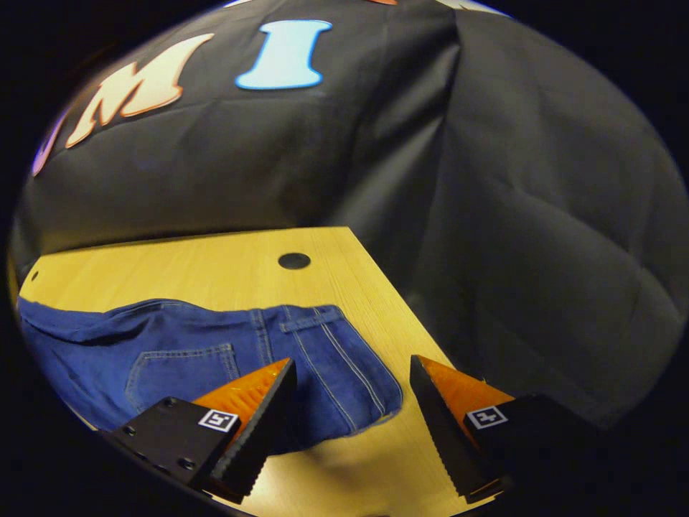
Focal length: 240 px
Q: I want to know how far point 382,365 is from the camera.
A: 0.191m
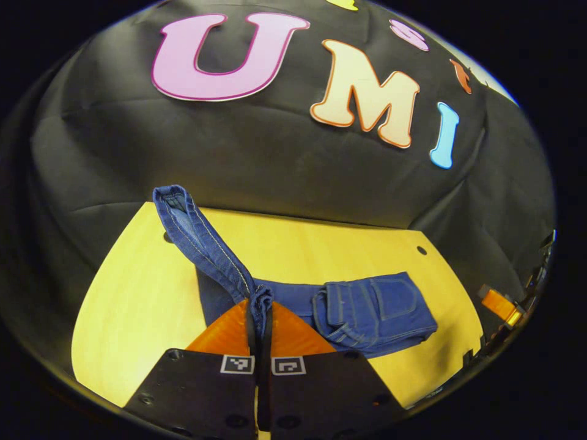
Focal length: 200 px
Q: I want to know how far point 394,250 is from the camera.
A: 0.583m
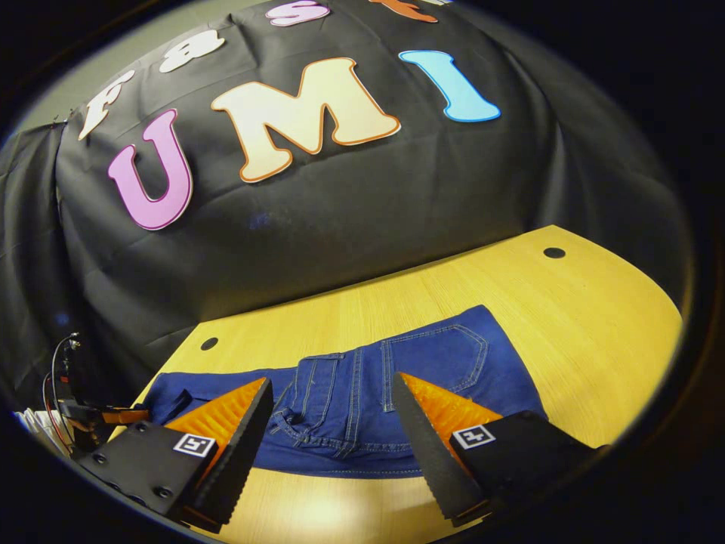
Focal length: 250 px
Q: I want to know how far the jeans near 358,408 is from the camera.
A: 0.230m
